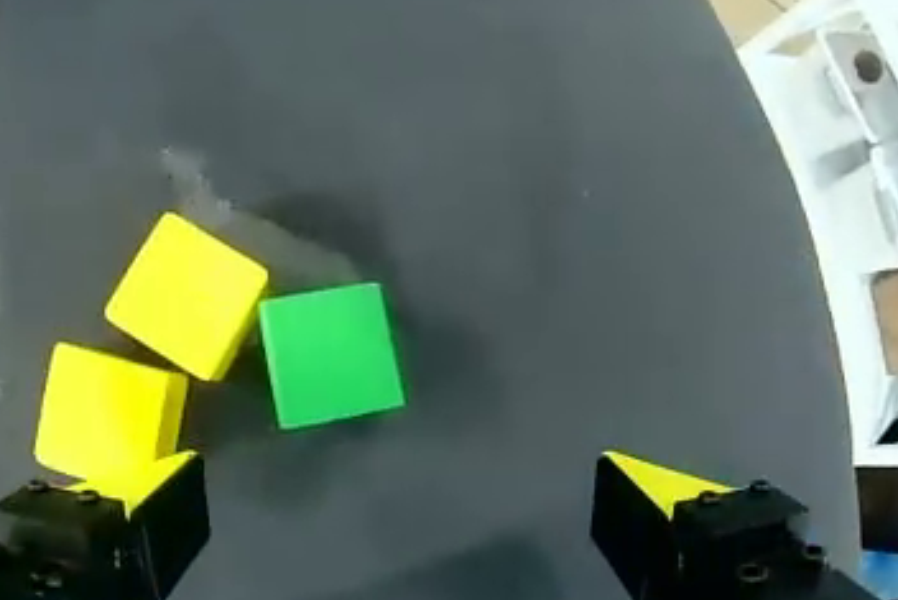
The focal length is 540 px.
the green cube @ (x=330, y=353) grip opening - 0.029 m
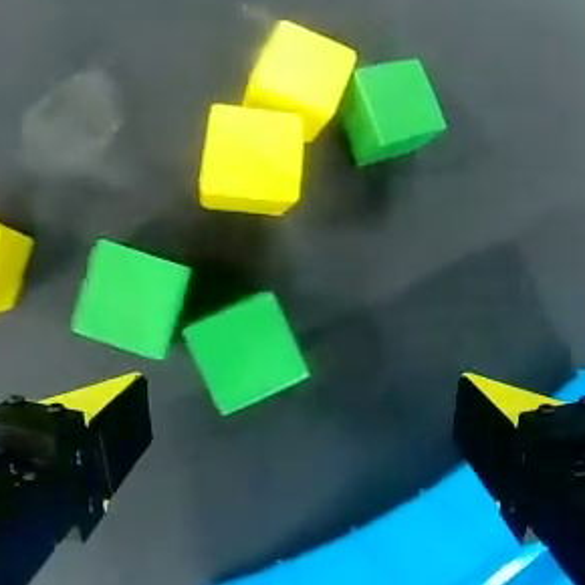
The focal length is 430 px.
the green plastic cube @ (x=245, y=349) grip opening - 0.030 m
